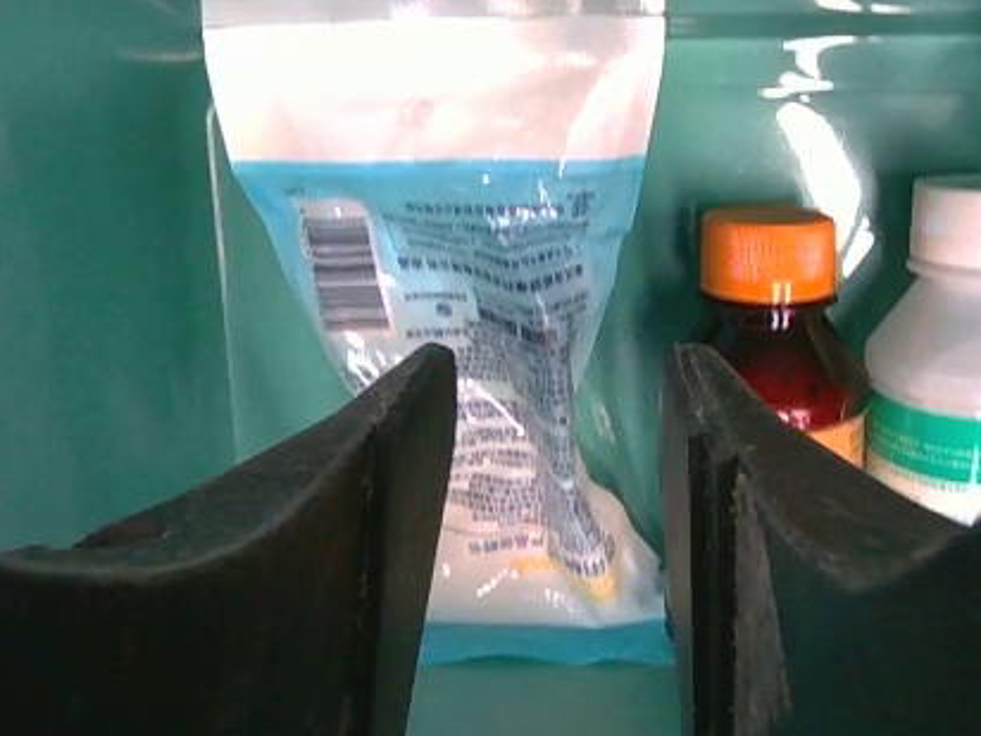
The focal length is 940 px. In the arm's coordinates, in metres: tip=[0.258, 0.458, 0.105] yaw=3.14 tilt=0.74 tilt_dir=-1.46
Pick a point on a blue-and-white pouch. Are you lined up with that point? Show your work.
Blue-and-white pouch: pixel (439, 222)
Where the gripper would land if lowered straight down: (580, 308)
Error right in the image ≈ -0.027 m
Error up in the image ≈ 0.018 m
Image right, in the arm's axes = (cos(yaw), sin(yaw)) = (cos(3.14), sin(3.14)) = (-1.000, 0.002)
Image up, in the arm's axes = (-sin(yaw), cos(yaw)) = (-0.002, -1.000)
Move = error right · image right + error up · image up = -0.027 · (-1.000, 0.002) + 0.018 · (-0.002, -1.000) = (0.027, -0.018) m
Goal = tip + move = (0.258, 0.458) + (0.027, -0.018) = (0.285, 0.440) m
Length of the move = √(0.027² + (-0.018)²) = 0.032 m
Lined up (within 0.02 m)? 0.032 ≥ 0.02, so no
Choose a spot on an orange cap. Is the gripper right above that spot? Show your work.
Orange cap: pixel (767, 298)
Where the gripper would land if lowered straight down: (580, 308)
Error right in the image ≈ 0.038 m
Error up in the image ≈ 0.002 m
Image right, in the arm's axes = (cos(yaw), sin(yaw)) = (cos(3.14), sin(3.14)) = (-1.000, 0.002)
Image up, in the arm's axes = (-sin(yaw), cos(yaw)) = (-0.002, -1.000)
Move = error right · image right + error up · image up = 0.038 · (-1.000, 0.002) + 0.002 · (-0.002, -1.000) = (-0.038, -0.002) m
Goal = tip + move = (0.258, 0.458) + (-0.038, -0.002) = (0.220, 0.456) m
Length of the move = √((-0.038)² + (-0.002)²) = 0.038 m
Lined up (within 0.02 m)? 0.038 ≥ 0.02, so no
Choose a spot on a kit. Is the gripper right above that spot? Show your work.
Kit: pixel (34, 198)
Where the gripper would land if lowered straight down: (580, 308)
Error right in the image ≈ -0.096 m
Error up in the image ≈ 0.023 m
Image right, in the arm's axes = (cos(yaw), sin(yaw)) = (cos(3.14), sin(3.14)) = (-1.000, 0.002)
Image up, in the arm's axes = (-sin(yaw), cos(yaw)) = (-0.002, -1.000)
Move = error right · image right + error up · image up = -0.096 · (-1.000, 0.002) + 0.023 · (-0.002, -1.000) = (0.096, -0.023) m
Goal = tip + move = (0.258, 0.458) + (0.096, -0.023) = (0.354, 0.435) m
Length of the move = √(0.096² + (-0.023)²) = 0.099 m
Lined up (within 0.02 m)? 0.099 ≥ 0.02, so no
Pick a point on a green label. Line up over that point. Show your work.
Green label: pixel (958, 444)
Where the gripper would land if lowered straight down: (580, 308)
Error right in the image ≈ 0.076 m
Error up in the image ≈ -0.026 m
Image right, in the arm's axes = (cos(yaw), sin(yaw)) = (cos(3.14), sin(3.14)) = (-1.000, 0.002)
Image up, in the arm's axes = (-sin(yaw), cos(yaw)) = (-0.002, -1.000)
Move = error right · image right + error up · image up = 0.076 · (-1.000, 0.002) + (-0.026) · (-0.002, -1.000) = (-0.076, 0.026) m
Goal = tip + move = (0.258, 0.458) + (-0.076, 0.026) = (0.182, 0.484) m
Length of the move = √((-0.076)² + 0.026²) = 0.080 m
Lined up before the move (within 0.02 m)? 0.080 ≥ 0.02, so no
